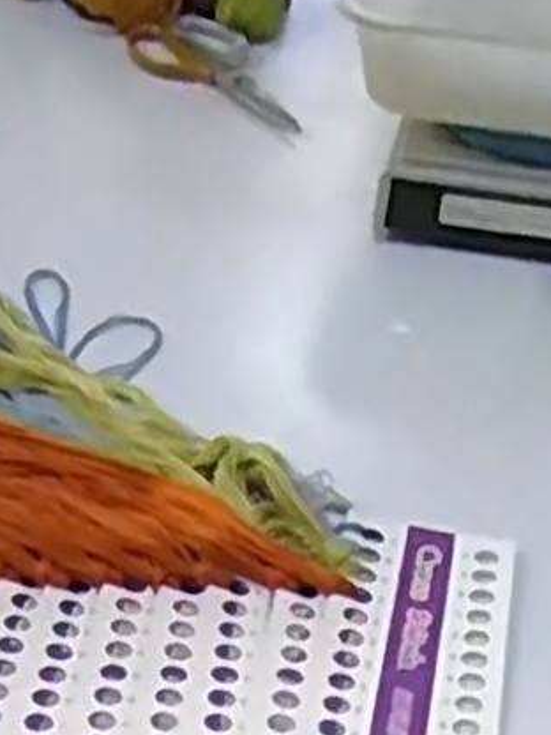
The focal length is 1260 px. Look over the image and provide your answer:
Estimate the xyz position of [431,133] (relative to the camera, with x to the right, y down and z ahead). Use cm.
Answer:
(10.1, -14.9, 84.2)

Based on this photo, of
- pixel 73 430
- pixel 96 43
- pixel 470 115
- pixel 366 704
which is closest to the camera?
pixel 366 704

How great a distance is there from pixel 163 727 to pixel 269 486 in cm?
14.3

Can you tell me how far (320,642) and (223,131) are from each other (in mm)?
524

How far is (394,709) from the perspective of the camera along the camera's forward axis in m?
0.534

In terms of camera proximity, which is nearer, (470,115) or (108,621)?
(108,621)

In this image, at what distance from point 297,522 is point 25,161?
0.492 meters

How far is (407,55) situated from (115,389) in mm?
276

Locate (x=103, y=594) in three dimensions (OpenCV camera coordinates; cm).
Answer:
(-8.0, 10.5, 57.5)

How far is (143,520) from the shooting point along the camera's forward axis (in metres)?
0.598

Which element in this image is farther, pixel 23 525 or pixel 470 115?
pixel 470 115

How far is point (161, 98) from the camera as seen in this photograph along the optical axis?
1.020 m

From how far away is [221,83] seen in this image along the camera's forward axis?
3.383ft

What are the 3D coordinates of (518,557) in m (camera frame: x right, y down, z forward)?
(0.120, 0.093, 0.611)

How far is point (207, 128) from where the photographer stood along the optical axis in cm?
99.3

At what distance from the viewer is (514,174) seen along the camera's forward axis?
2.724 feet

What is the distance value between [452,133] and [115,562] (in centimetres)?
39.6

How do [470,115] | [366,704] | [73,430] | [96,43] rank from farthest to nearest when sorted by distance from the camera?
[96,43]
[470,115]
[73,430]
[366,704]

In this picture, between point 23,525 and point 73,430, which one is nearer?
point 23,525

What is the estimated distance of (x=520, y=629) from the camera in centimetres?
57.6

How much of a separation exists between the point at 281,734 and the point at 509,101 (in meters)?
0.454

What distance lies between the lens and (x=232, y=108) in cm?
99.4

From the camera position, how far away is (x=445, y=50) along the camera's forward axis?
0.793 metres
